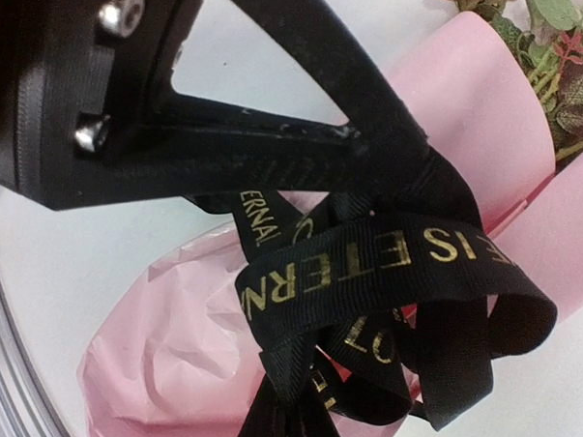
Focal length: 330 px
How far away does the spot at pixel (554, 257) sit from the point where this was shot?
roughly 96 mm
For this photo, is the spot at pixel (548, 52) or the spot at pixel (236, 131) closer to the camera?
the spot at pixel (236, 131)
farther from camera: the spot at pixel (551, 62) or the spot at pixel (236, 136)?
the spot at pixel (551, 62)
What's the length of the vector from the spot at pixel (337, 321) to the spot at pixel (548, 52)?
roughly 218 mm
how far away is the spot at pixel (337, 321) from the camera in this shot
roughly 61 mm
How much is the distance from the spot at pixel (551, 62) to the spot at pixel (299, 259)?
roughly 204 mm
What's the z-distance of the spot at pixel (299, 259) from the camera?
roughly 73 mm
